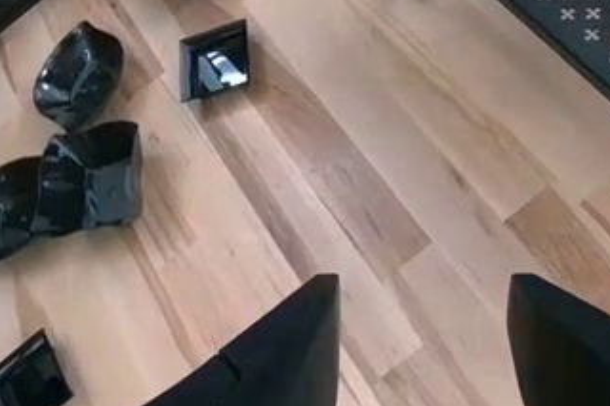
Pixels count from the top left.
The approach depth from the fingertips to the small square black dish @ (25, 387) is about 27.3 centimetres.
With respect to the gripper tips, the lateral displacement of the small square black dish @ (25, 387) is 26.7 centimetres left.
